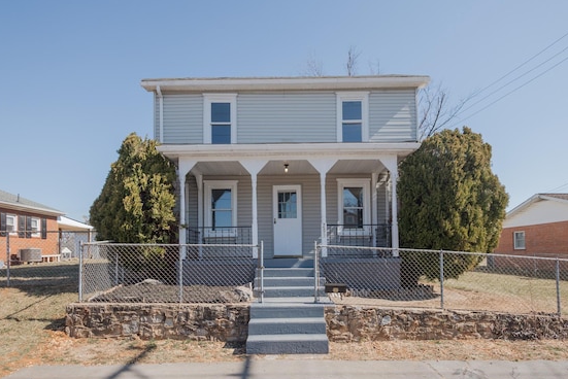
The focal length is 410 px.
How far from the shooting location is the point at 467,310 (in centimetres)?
735

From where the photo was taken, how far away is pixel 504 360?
6102 mm

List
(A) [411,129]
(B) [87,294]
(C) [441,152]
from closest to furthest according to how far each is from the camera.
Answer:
1. (B) [87,294]
2. (C) [441,152]
3. (A) [411,129]

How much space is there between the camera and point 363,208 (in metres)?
12.2

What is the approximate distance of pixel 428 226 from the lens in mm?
9741

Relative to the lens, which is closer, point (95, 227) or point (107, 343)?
point (107, 343)

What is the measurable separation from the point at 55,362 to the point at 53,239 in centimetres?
2045

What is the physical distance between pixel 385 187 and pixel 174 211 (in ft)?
20.3

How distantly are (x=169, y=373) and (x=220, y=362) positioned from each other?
0.78m

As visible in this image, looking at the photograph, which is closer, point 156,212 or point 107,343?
point 107,343

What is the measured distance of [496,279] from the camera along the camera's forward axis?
47.3 feet

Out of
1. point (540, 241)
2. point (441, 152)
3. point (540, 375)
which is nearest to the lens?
point (540, 375)

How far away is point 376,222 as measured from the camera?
12.1 meters

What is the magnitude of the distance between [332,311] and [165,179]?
532cm

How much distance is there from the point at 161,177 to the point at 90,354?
4.53 meters

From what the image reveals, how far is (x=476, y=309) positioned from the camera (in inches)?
298

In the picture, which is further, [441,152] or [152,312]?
[441,152]

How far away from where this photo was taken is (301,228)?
12107 mm

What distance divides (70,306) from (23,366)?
147 centimetres

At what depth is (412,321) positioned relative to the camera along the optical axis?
7190 mm

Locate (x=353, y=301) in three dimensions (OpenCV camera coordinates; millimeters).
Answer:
(1339, 2162, 7953)

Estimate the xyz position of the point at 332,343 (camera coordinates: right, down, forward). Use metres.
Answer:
(0.82, 2.61, 6.99)

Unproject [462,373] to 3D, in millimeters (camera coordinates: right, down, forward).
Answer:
(2428, 2502, 5584)
